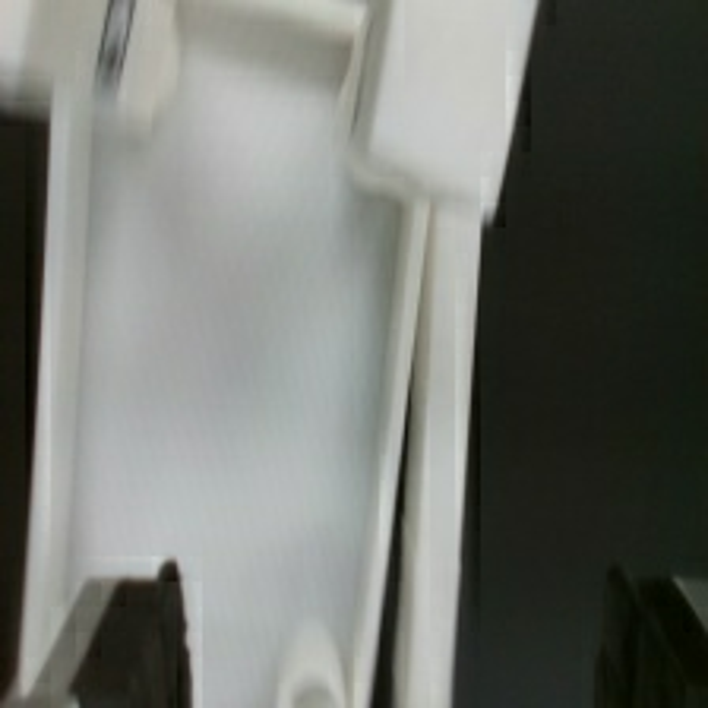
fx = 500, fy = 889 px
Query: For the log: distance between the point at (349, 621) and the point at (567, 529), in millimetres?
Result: About 121 mm, straight-line.
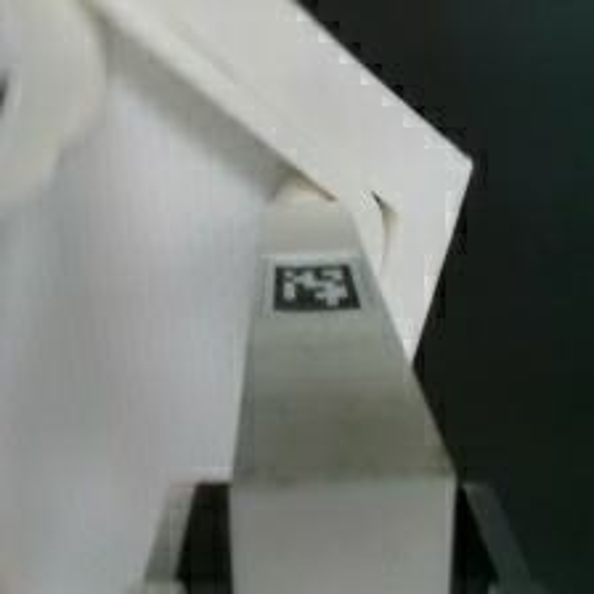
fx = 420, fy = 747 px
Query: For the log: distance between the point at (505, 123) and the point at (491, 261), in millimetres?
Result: About 35 mm, straight-line.
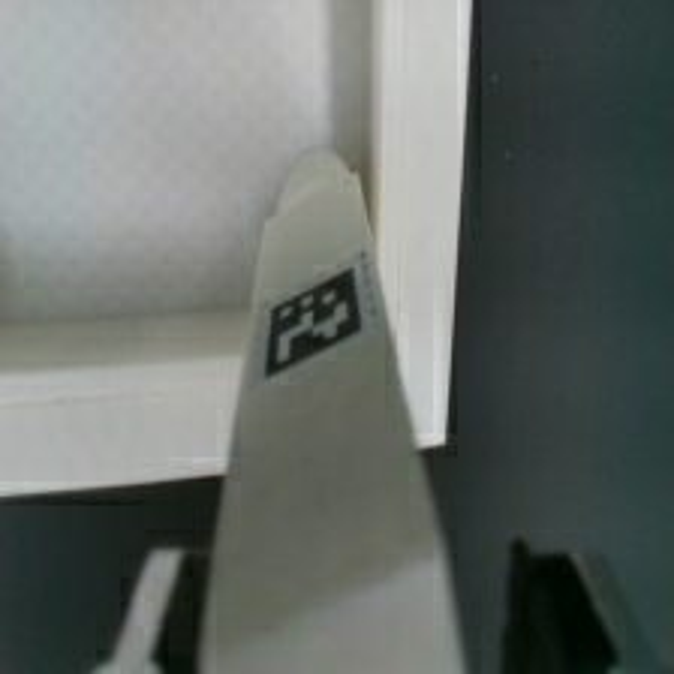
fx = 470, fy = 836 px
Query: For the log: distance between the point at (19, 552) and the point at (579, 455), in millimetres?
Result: About 256 mm, straight-line.
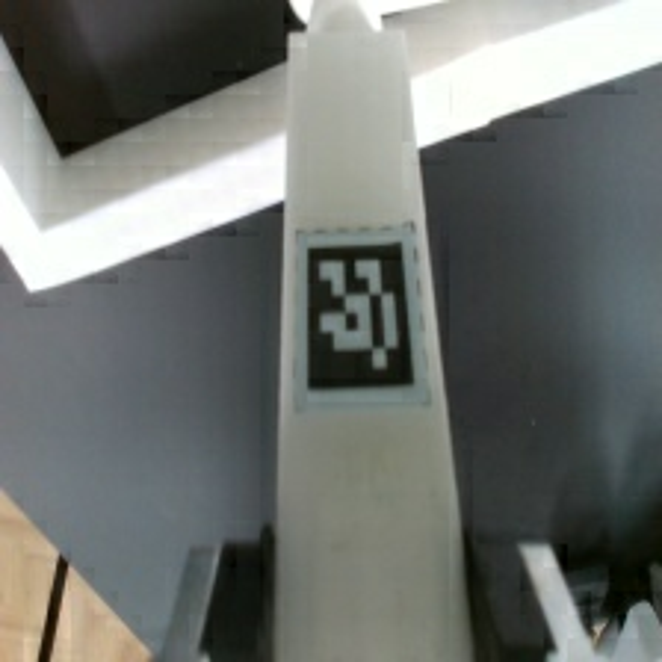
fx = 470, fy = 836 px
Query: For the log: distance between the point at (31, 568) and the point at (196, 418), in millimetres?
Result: About 2199 mm, straight-line.
